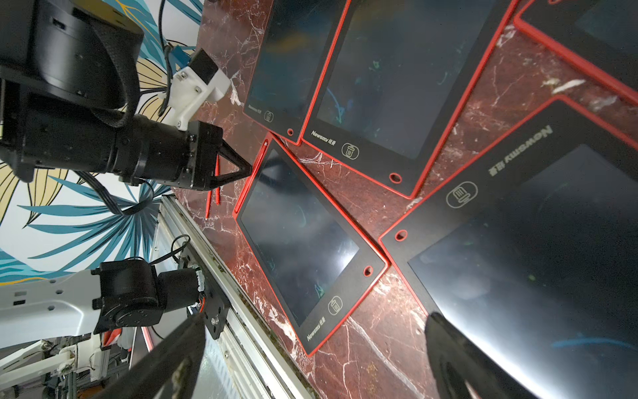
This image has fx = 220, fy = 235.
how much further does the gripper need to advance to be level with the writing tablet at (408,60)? 15.3 centimeters
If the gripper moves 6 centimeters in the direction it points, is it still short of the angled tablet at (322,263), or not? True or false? true
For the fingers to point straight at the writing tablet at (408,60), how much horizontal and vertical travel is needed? 7.8 centimeters to the right, 9.9 centimeters up
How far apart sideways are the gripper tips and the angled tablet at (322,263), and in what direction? 0.8 centimeters to the right
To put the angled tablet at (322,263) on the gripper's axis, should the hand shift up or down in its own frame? down
